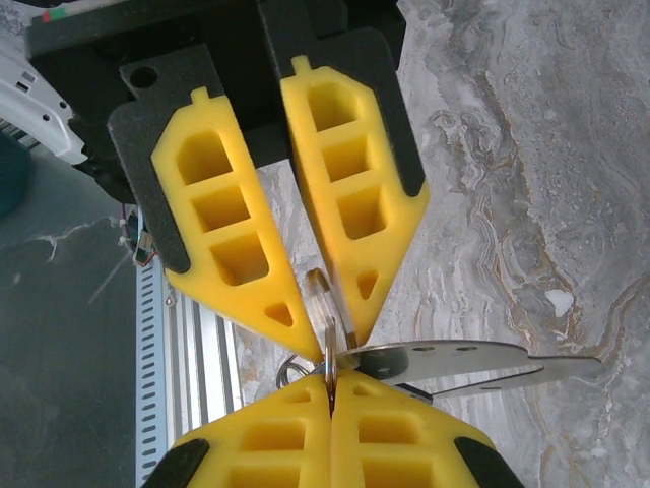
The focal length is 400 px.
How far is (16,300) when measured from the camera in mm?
573

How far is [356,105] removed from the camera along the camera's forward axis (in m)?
0.089

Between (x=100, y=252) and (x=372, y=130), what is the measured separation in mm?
557

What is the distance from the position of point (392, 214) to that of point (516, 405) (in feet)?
0.891

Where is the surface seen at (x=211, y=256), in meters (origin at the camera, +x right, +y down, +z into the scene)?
(-0.024, 0.003, 0.084)

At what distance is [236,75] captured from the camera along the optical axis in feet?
0.353

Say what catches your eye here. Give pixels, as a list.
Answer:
- keyring (323, 300)
- flat silvery plate (457, 358)

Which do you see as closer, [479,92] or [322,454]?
[322,454]

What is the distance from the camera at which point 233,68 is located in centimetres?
10.5

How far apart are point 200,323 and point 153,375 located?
75 mm

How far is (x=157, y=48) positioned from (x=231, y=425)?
8.3cm

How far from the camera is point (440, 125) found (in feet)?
1.355

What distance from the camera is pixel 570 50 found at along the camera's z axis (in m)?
0.389

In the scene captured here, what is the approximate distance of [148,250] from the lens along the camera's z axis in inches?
19.40

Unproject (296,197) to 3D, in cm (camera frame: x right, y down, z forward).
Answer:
(-3.4, -5.2, 44.7)

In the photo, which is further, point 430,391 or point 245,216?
point 430,391

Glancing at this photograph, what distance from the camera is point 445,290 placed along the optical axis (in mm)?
346

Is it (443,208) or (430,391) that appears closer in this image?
(430,391)
